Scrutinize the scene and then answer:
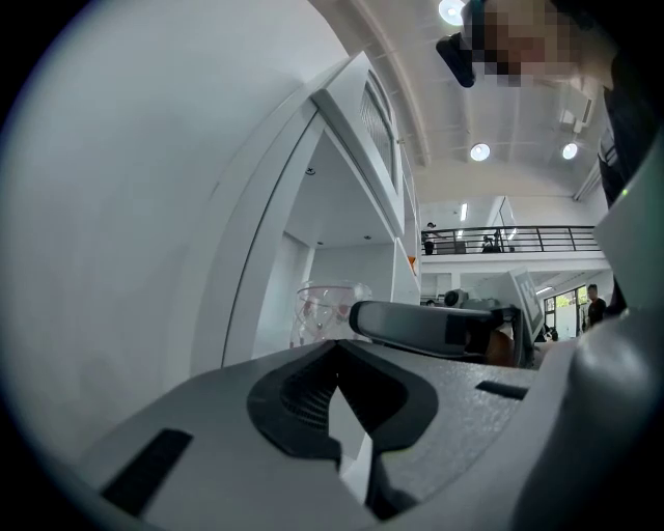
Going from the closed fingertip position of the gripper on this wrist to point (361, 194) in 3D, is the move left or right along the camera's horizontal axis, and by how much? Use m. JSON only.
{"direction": "right", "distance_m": 0.030}

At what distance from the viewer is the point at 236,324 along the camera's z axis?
0.066 metres

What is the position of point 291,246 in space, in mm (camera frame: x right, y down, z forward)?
(-111, -45, 397)

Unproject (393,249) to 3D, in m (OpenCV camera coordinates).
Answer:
(0.127, -0.031, 0.321)

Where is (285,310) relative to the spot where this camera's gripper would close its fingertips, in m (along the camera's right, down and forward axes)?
(-0.130, 0.065, 0.268)

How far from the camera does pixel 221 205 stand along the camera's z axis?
6.3 centimetres

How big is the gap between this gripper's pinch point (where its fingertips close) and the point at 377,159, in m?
0.225

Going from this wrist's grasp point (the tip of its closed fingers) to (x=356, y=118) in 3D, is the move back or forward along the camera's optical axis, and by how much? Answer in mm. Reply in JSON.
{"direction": "forward", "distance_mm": 35}

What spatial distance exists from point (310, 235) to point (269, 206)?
0.942 ft

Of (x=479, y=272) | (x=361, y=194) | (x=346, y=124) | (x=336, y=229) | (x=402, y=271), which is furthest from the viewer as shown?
(x=479, y=272)

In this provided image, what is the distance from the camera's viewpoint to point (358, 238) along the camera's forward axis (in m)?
0.333

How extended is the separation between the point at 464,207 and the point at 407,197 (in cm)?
472.9

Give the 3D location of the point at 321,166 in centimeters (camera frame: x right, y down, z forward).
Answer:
(-1.5, -11.6, 16.9)

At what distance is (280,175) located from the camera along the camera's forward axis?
88 millimetres

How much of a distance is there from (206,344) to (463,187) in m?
5.219

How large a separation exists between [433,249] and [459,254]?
0.743m

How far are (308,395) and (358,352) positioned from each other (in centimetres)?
3.9

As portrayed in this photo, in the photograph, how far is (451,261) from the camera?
3280mm

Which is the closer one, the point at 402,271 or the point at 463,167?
the point at 402,271

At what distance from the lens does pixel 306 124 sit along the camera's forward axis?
0.341ft

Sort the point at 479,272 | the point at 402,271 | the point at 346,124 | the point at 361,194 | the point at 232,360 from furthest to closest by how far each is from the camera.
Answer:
the point at 479,272
the point at 402,271
the point at 361,194
the point at 346,124
the point at 232,360

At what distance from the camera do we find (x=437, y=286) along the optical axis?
3953 millimetres

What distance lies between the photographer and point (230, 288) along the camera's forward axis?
65 millimetres

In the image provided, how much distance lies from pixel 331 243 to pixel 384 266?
0.459 feet

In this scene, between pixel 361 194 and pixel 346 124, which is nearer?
pixel 346 124

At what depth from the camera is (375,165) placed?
0.608 ft

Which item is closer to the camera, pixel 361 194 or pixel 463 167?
pixel 361 194
